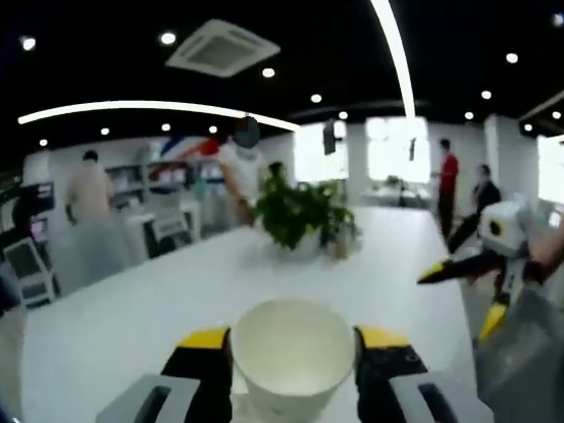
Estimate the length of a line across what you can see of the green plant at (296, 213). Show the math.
True span ~ 38.2 cm
Edge pixels: (255, 211), (352, 218)
Span in pixels = sqrt((352 - 255)**2 + (218 - 211)**2) = 97 px
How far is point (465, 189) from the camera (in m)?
3.616
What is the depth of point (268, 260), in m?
0.832
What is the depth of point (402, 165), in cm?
445.9
